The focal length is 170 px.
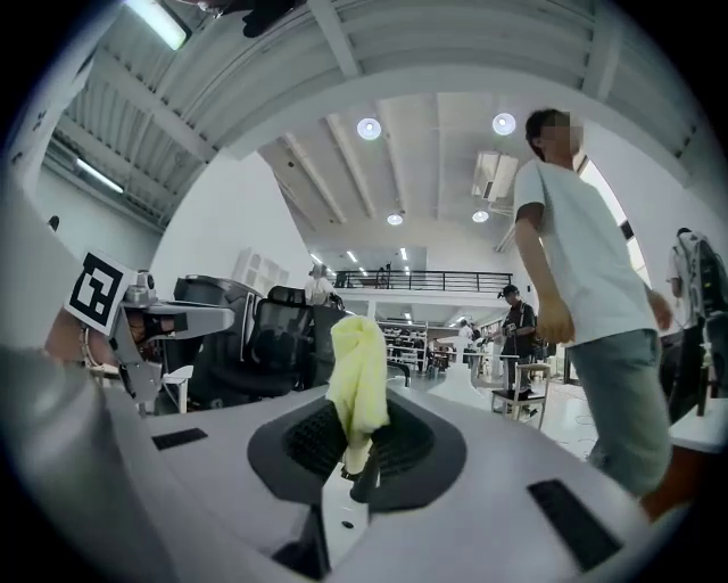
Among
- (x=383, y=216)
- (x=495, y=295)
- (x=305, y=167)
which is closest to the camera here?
(x=305, y=167)

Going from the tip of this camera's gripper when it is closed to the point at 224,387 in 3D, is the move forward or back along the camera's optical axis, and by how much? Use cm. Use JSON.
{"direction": "forward", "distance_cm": 59.8}

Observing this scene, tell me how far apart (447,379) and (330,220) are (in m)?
7.477

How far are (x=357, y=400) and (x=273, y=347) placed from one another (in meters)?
1.371

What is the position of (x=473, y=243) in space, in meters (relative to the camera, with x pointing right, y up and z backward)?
(4.009, 2.002, -5.503)

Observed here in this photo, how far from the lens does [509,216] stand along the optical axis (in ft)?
14.715

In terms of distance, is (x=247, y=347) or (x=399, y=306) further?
(x=399, y=306)

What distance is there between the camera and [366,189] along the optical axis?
207.95 inches

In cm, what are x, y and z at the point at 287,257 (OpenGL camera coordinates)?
(-158.5, 82.0, -330.6)

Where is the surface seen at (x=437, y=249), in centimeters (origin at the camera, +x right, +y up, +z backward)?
(263.1, 172.1, -577.7)

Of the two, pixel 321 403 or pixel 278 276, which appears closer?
pixel 321 403

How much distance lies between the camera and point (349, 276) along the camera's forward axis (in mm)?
6723

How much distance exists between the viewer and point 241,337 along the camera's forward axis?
114.2 cm

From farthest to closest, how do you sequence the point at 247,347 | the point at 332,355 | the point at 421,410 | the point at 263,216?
the point at 263,216 > the point at 247,347 > the point at 332,355 > the point at 421,410

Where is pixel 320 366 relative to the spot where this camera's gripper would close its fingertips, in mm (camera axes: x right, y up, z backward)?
(-248, -342, -830)

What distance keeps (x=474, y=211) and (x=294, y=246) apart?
577.7 centimetres

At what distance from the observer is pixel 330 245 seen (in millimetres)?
6719

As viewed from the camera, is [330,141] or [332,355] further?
[330,141]

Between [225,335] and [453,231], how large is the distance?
6921 millimetres

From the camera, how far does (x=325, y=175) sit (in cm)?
488.5

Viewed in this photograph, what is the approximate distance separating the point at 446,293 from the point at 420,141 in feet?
15.082

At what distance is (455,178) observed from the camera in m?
3.997

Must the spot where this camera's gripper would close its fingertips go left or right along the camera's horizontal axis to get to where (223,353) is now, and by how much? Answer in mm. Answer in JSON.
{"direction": "left", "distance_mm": 935}

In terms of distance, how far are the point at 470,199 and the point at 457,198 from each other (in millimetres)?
410

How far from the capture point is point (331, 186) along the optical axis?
5299 mm

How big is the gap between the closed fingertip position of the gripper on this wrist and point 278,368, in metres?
1.322

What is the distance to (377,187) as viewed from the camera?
5190 mm
